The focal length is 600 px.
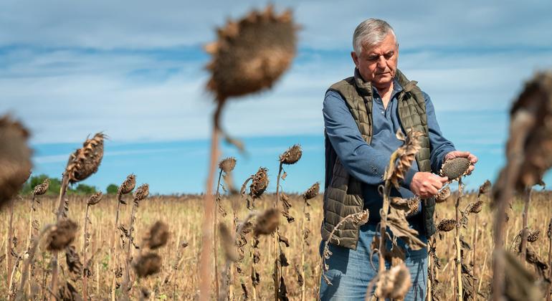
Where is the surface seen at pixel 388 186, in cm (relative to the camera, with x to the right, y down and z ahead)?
(49, 16, 263)

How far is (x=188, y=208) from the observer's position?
16609 millimetres

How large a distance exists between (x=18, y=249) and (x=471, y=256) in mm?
7044

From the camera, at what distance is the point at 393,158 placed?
256 centimetres

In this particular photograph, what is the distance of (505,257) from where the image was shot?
1.19 meters

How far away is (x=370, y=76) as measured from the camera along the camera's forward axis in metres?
4.23

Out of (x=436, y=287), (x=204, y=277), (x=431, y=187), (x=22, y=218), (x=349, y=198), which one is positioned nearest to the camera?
(x=204, y=277)

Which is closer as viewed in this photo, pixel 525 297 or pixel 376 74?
pixel 525 297

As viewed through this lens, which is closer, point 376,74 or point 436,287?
point 376,74

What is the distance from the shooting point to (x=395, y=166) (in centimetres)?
260

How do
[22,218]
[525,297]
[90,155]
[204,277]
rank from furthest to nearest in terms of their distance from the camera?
[22,218]
[90,155]
[204,277]
[525,297]

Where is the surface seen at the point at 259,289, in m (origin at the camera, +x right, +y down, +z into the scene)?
(-0.21, 1.75, 7.56)

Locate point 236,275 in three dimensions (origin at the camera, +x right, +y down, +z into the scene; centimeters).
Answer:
(-56, 178, 856)

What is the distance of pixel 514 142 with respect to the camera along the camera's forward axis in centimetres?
119

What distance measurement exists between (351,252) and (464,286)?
3.79 feet

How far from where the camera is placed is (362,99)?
13.9 feet

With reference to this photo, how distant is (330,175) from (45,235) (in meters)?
2.59

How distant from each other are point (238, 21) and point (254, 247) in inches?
124

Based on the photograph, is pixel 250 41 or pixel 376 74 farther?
pixel 376 74

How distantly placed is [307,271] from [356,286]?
4.60 meters

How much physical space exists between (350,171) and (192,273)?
4.89 metres

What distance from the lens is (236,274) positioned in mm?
8555

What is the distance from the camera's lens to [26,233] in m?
11.4
